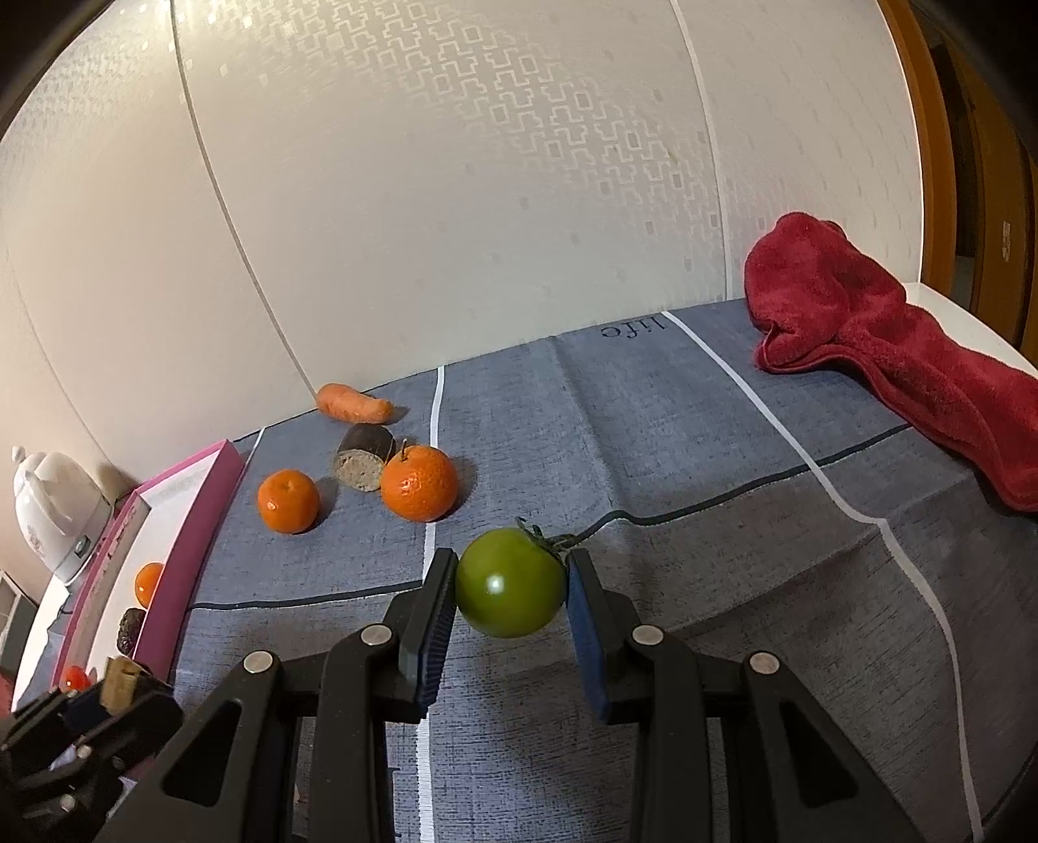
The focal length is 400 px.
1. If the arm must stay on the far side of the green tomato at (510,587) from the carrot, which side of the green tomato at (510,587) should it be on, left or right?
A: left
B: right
B
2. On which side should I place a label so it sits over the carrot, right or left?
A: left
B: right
A
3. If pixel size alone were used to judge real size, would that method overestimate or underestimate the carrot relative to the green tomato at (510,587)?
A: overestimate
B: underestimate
B
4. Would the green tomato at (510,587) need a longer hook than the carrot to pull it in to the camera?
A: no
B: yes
A
